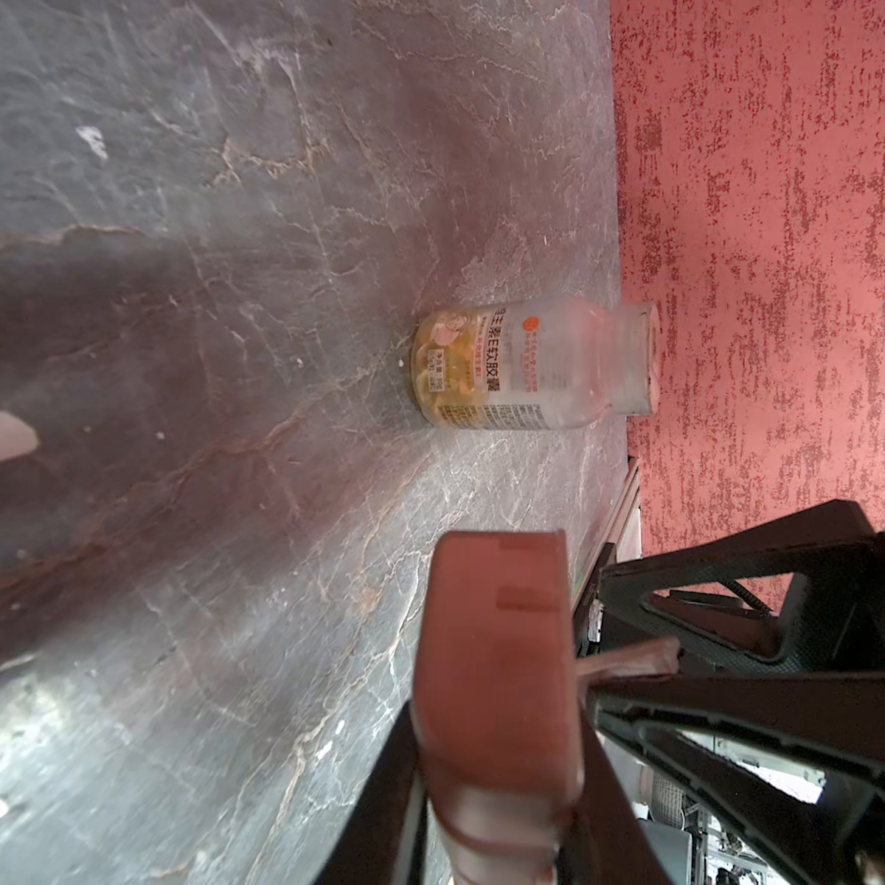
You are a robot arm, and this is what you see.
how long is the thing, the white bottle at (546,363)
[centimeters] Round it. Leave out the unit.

10

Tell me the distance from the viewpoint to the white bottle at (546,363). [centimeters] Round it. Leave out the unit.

18

